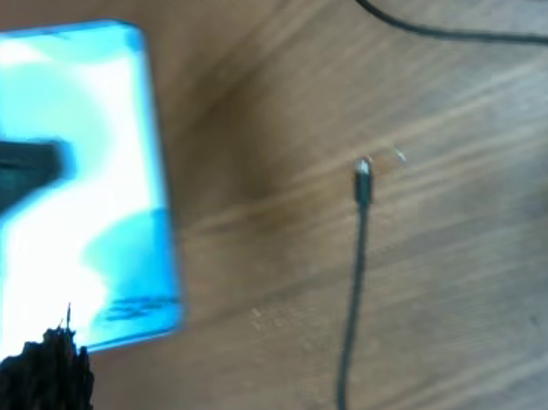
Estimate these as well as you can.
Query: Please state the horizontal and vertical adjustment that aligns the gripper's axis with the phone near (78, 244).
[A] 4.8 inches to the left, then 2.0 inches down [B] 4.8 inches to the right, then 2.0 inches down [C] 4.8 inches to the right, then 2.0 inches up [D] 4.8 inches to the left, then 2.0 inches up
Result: [A]
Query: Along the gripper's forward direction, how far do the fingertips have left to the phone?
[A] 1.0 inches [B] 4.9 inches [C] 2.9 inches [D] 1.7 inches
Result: [B]
